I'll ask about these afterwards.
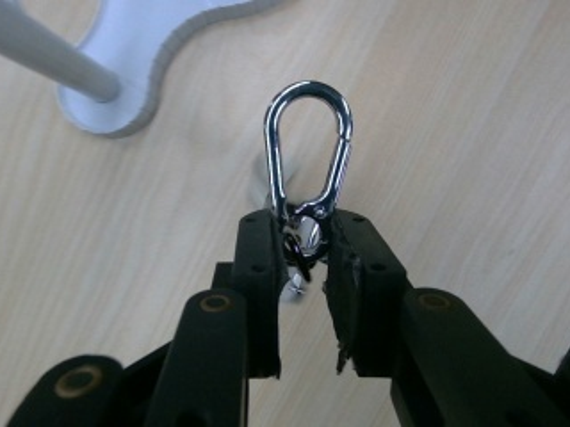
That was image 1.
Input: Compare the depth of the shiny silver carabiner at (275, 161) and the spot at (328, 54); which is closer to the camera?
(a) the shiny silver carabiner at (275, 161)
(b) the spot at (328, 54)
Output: (a)
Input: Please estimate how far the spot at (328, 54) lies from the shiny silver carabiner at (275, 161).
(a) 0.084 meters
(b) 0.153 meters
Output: (b)
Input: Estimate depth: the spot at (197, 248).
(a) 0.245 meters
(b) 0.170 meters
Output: (a)
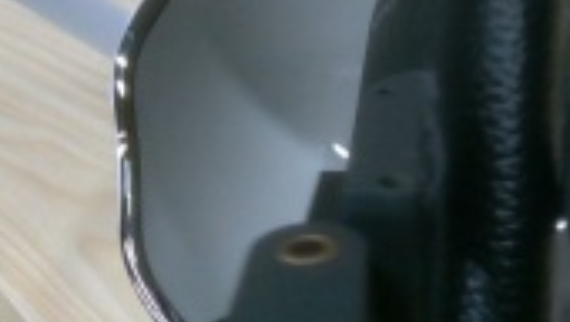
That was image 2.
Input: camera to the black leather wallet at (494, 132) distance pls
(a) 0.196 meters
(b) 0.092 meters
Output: (b)
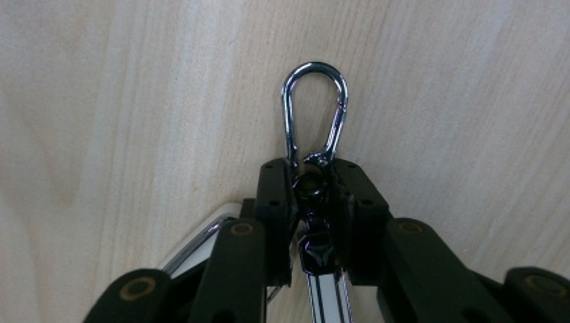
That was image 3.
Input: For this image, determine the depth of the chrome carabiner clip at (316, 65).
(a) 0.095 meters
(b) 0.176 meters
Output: (a)
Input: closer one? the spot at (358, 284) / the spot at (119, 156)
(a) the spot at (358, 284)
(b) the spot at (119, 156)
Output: (a)
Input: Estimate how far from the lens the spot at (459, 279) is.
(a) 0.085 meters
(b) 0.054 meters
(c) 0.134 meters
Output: (b)
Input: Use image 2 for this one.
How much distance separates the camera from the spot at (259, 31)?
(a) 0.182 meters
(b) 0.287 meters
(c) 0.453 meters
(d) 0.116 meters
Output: (a)
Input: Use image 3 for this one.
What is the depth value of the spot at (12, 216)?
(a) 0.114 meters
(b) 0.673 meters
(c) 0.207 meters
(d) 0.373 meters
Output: (a)
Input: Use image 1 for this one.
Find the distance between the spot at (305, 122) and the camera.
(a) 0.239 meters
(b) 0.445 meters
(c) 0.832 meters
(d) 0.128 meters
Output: (a)
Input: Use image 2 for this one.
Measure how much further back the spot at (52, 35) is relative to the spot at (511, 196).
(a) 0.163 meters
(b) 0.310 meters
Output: (b)
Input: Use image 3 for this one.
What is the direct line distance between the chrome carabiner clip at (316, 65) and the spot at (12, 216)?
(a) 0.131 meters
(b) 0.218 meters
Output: (a)
